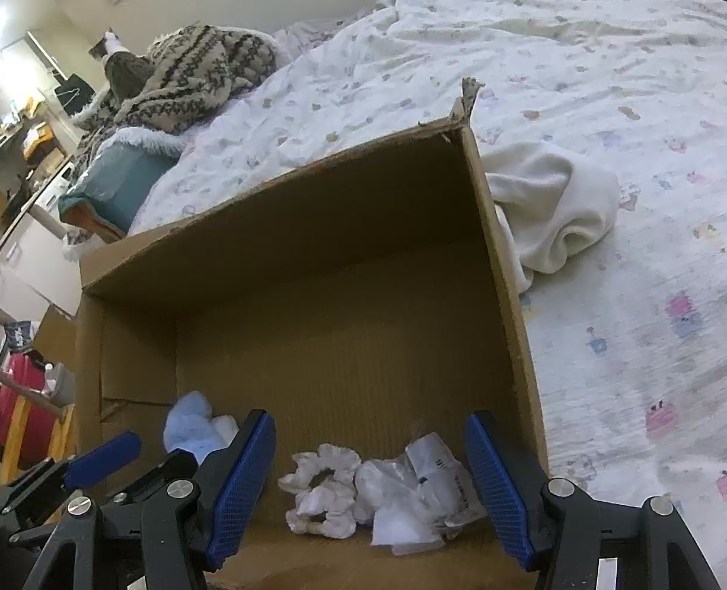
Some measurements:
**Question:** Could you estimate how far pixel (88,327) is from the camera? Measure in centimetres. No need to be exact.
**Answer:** Its depth is about 22 centimetres.

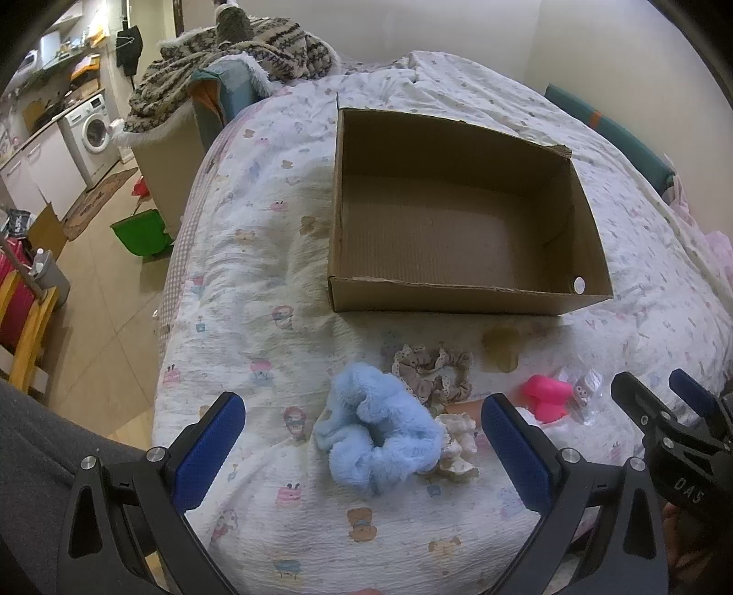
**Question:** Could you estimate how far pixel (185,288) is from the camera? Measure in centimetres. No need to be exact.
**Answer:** Its depth is about 28 centimetres.

